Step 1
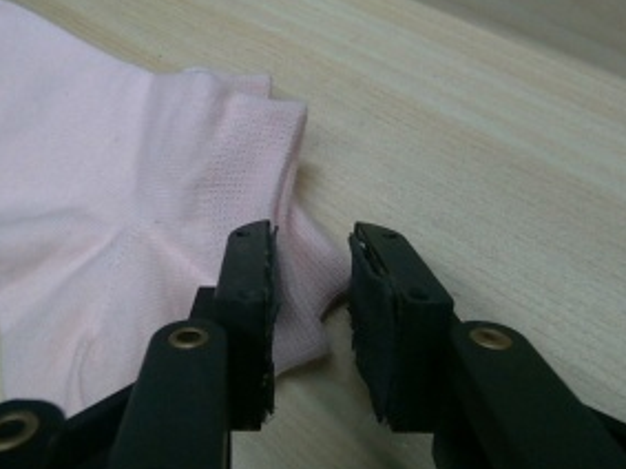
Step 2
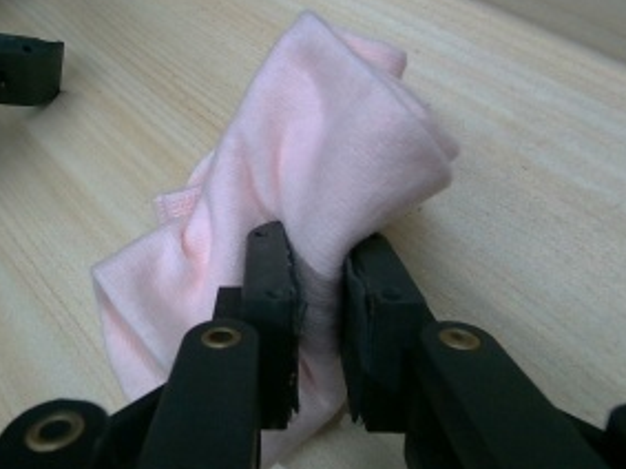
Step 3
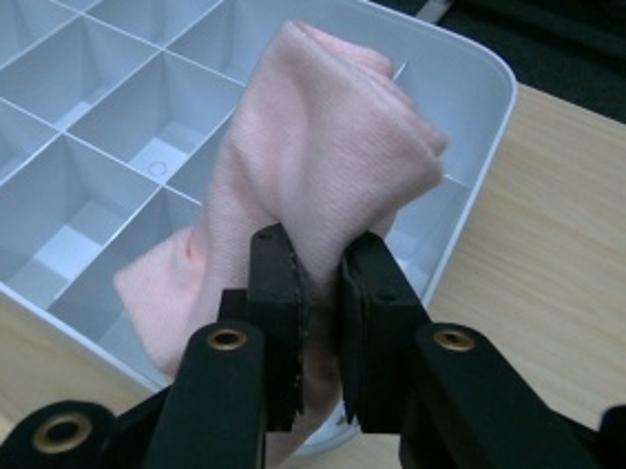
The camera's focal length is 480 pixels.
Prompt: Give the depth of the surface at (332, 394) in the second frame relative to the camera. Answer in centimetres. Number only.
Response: 9.0

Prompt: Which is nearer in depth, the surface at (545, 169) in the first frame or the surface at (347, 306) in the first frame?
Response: surface at (347, 306) in the first frame

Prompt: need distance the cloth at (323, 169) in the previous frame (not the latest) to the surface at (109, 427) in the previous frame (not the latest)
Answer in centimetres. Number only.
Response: 5.1

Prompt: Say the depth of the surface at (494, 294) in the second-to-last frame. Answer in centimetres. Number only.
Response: 11.3

